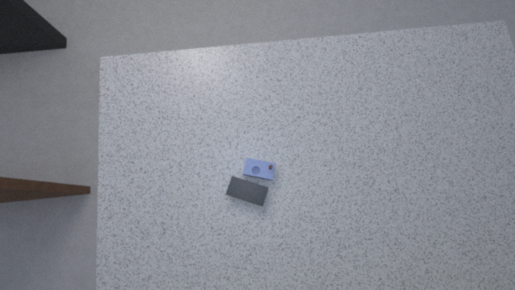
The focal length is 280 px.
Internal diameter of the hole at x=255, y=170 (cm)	2.6 cm
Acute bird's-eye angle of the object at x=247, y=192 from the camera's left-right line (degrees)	18°
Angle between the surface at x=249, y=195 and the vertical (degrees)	90°
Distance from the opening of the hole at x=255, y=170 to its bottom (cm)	1.4 cm
